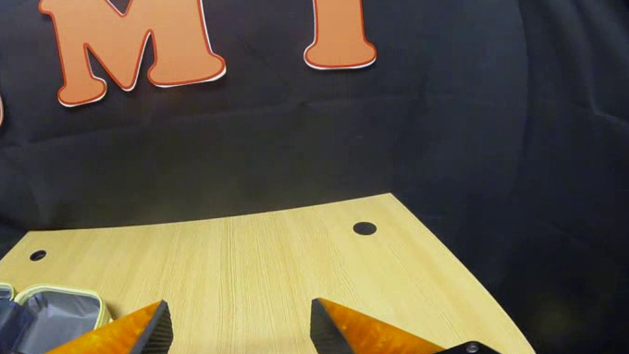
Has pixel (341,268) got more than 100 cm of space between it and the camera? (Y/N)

N

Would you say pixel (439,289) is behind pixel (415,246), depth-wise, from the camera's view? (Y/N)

N

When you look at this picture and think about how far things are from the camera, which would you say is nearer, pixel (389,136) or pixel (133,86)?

pixel (133,86)

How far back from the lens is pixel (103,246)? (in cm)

55.8

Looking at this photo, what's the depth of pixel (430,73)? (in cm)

63.7

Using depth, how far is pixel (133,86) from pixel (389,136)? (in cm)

58.1

